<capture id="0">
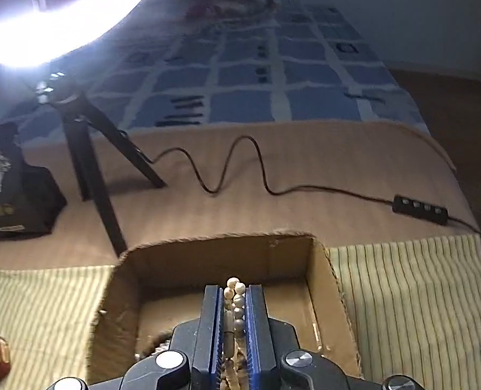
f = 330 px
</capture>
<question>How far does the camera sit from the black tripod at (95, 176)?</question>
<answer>Approximately 314 millimeters.</answer>
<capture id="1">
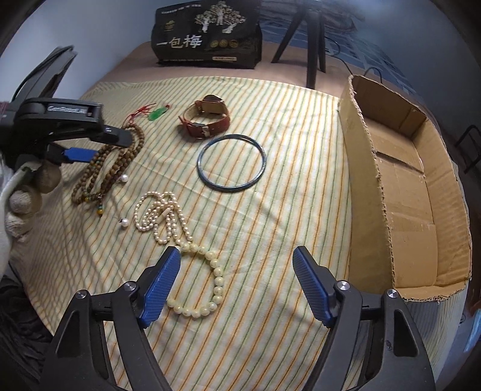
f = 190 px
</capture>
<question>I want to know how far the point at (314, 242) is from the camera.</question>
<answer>Approximately 147 millimeters.</answer>
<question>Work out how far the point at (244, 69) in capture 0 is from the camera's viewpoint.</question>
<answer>Approximately 718 millimeters.</answer>
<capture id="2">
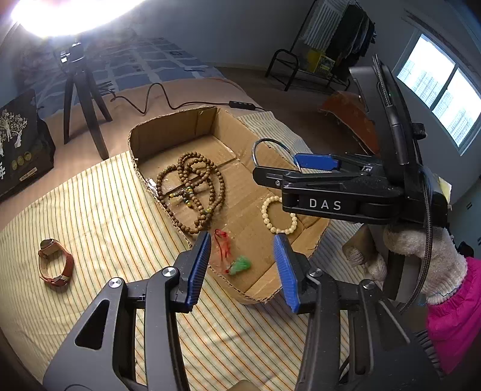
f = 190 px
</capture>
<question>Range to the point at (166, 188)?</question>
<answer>Approximately 237 millimeters.</answer>
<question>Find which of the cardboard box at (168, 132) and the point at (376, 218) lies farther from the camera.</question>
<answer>The cardboard box at (168, 132).</answer>
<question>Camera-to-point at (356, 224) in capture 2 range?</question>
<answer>Approximately 324 millimeters.</answer>
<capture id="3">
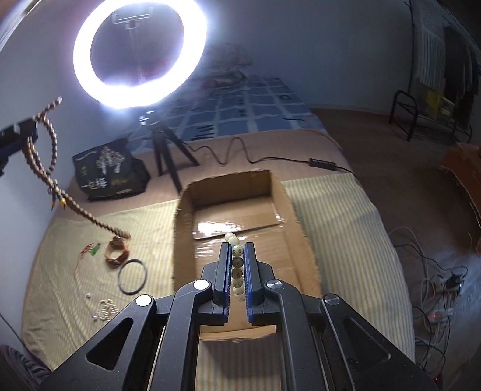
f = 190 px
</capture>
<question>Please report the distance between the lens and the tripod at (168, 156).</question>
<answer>Approximately 382 millimeters.</answer>
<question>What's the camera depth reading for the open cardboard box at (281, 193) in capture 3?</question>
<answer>Approximately 309 millimeters.</answer>
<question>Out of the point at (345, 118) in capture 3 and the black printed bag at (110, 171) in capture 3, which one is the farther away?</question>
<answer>The point at (345, 118) in capture 3.</answer>
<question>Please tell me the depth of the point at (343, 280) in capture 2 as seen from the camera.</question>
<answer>Approximately 239 millimeters.</answer>
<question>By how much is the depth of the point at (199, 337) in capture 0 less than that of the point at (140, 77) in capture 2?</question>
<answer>372 millimeters.</answer>
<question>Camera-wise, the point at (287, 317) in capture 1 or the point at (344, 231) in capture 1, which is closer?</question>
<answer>The point at (287, 317) in capture 1.</answer>
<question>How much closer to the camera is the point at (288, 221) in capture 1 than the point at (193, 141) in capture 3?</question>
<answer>443 millimeters.</answer>
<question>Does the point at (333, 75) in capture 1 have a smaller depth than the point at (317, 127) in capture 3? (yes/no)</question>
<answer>Yes.</answer>
